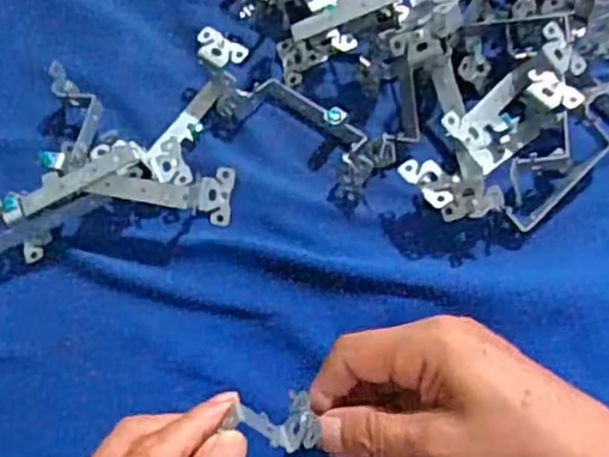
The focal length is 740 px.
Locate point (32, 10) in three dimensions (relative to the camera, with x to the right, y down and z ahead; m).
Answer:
(-0.181, -0.145, 0.480)

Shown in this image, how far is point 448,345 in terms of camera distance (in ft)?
1.01

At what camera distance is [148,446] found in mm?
297

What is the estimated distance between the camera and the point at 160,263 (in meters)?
0.42

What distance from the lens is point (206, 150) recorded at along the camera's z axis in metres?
0.44

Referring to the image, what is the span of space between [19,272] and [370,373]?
0.704ft

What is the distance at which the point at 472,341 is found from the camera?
30.9 centimetres

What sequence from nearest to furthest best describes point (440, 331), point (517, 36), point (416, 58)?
1. point (440, 331)
2. point (416, 58)
3. point (517, 36)

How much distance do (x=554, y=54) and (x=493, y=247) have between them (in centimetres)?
11.3

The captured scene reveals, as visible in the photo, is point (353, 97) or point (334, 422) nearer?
point (334, 422)

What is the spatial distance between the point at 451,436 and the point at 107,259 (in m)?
0.22

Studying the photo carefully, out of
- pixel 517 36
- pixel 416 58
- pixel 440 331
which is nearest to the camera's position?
pixel 440 331

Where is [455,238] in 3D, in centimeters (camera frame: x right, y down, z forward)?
(8.2, 0.5, 40.7)

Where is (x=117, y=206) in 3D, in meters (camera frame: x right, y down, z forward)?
(-0.108, -0.013, 0.424)

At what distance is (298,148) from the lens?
0.44m

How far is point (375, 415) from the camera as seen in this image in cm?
32.2

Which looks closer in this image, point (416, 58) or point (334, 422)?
point (334, 422)

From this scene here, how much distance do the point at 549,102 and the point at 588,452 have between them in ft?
0.65

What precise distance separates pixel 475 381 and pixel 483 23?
0.25 meters

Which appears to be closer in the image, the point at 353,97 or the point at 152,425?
the point at 152,425

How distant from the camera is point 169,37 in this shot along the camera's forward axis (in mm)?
466

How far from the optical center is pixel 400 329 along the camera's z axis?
32.0 cm

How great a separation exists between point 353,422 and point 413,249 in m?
0.12
